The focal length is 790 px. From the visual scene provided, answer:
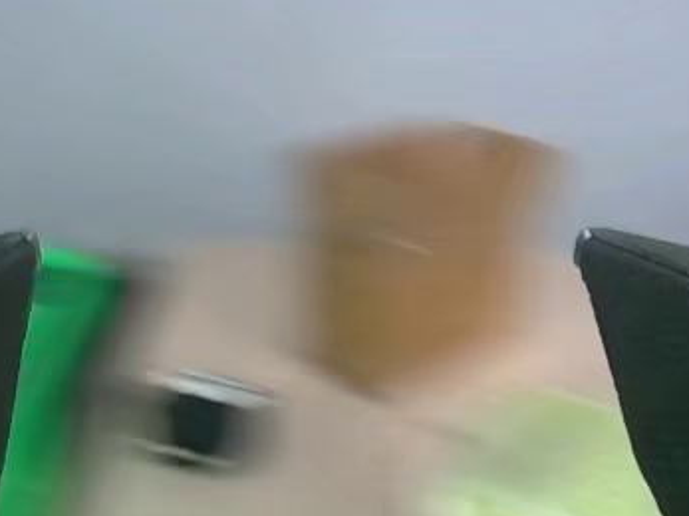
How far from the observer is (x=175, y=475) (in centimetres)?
36.9

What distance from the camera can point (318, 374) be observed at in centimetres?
45.5

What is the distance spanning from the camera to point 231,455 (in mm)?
377

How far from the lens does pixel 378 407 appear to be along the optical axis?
0.430 metres

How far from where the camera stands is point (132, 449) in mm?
380

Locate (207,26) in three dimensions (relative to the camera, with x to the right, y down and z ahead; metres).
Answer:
(-0.132, -0.224, 0.737)

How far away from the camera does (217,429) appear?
14.47 inches

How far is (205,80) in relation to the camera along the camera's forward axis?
0.748m

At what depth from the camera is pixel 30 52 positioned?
2.357 ft

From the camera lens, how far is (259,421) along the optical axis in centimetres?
41.0
